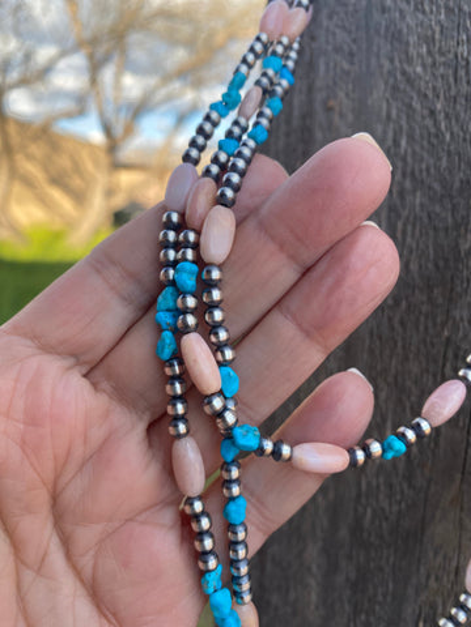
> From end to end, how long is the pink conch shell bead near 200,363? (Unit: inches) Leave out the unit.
0.6
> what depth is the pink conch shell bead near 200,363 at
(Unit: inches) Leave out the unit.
6.9
